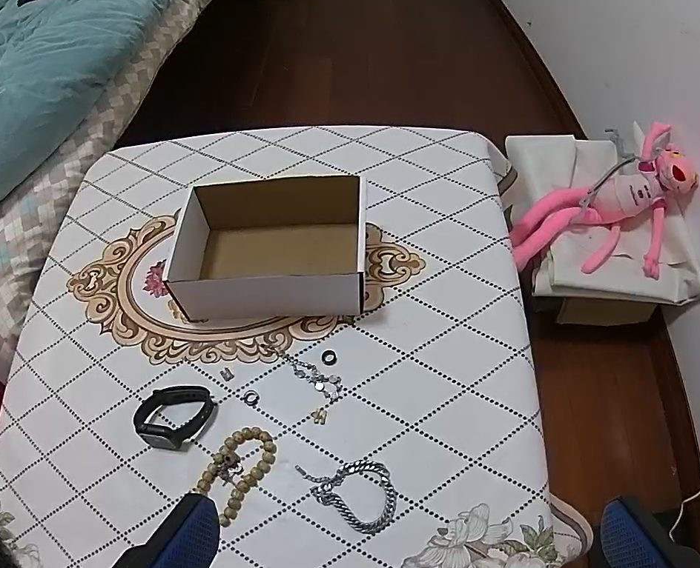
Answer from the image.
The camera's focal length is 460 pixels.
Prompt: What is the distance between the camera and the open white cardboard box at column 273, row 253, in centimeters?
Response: 47.8 cm, roughly.

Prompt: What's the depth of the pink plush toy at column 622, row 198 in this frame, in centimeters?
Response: Maybe 77.7 cm.

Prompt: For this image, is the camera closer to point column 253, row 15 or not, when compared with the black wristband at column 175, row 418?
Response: No

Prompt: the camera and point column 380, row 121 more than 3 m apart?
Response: No

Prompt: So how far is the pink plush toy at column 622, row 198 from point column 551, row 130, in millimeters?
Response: I'd say 629 mm.

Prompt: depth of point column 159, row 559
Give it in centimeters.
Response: That's 7.7 cm.

